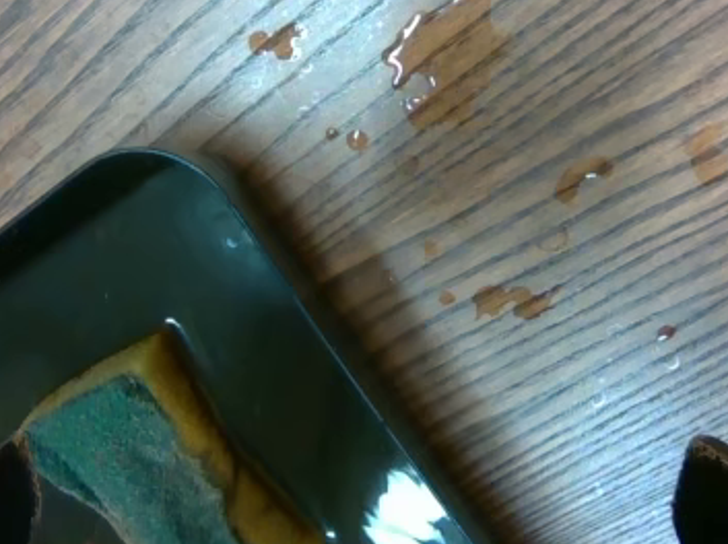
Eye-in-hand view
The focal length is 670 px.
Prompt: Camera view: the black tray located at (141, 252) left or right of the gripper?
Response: I'm going with left.

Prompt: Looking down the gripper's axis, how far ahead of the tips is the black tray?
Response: 11.7 centimeters or so.

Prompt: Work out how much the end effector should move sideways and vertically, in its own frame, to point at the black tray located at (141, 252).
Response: It's 6.8 centimeters to the left and 2.4 centimeters down in the gripper's frame.

